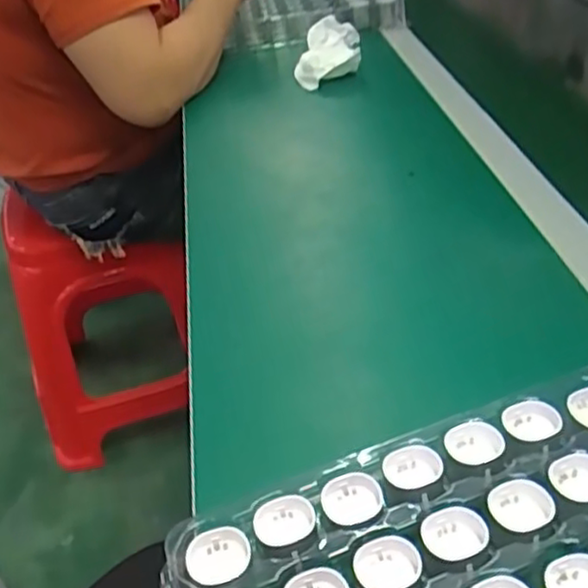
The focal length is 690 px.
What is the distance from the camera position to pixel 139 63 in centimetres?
81.3

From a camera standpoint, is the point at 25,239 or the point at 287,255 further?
the point at 25,239

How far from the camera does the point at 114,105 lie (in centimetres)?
87.3

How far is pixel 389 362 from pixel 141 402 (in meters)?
0.739

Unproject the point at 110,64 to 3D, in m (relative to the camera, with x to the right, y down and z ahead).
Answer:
(-0.211, -0.264, 0.792)

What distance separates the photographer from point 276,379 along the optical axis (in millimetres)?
663

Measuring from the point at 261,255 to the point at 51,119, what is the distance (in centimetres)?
46.2

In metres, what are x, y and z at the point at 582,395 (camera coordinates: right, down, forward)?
(0.161, 0.057, 0.381)

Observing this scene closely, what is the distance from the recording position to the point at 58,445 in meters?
1.341

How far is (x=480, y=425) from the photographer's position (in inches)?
14.61

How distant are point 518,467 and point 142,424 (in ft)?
3.486

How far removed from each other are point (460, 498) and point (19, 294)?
1064mm

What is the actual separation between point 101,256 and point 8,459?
54.0 cm

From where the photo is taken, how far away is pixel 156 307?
154.9cm

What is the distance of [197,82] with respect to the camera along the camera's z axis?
2.819 ft

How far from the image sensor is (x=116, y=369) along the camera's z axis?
1604 mm

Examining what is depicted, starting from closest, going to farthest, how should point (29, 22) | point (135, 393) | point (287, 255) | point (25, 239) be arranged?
point (287, 255)
point (29, 22)
point (25, 239)
point (135, 393)

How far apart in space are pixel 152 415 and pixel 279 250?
2.571 ft

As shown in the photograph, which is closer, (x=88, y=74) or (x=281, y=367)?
(x=281, y=367)

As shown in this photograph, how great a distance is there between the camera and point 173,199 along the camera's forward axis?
101.6cm

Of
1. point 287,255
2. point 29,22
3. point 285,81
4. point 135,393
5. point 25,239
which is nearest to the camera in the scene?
point 287,255

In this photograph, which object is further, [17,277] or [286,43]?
[17,277]

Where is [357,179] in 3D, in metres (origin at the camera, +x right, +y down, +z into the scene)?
(0.062, -0.112, 0.668)
